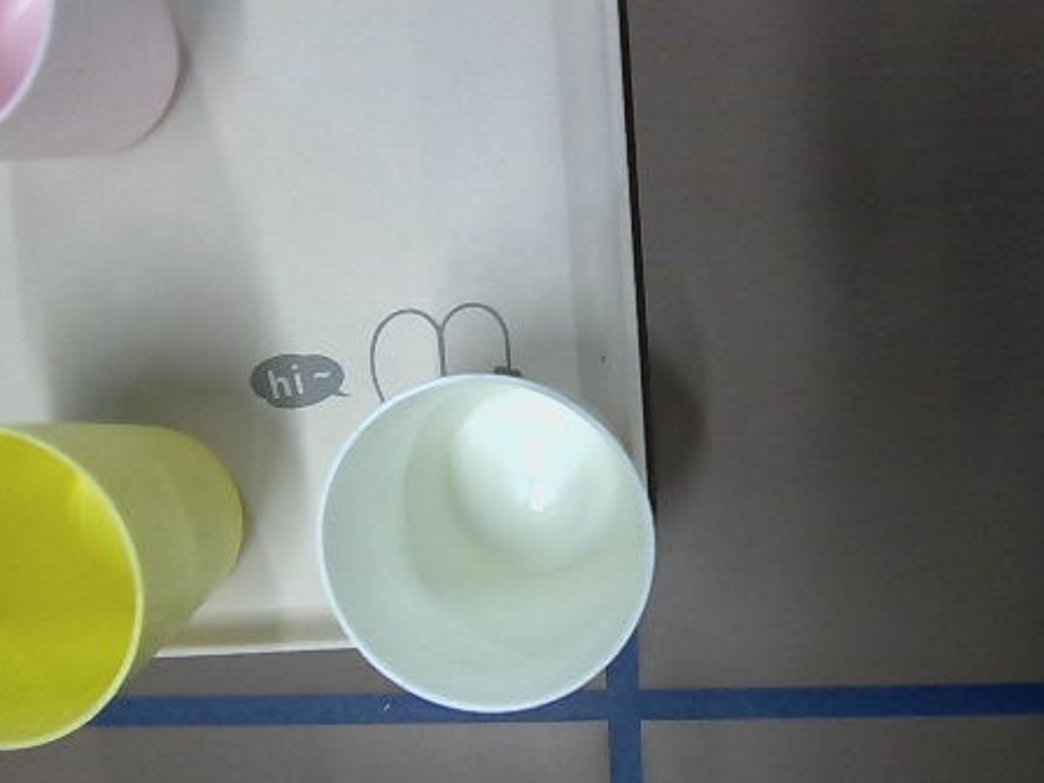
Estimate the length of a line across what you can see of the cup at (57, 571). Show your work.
Actual size ≈ 7.5 cm
Edge pixels: (57, 425), (57, 737)
Apparent size = 737 - 425 = 312 px
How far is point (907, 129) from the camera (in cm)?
30.7
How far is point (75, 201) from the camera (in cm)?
32.1
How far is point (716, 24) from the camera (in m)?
0.31
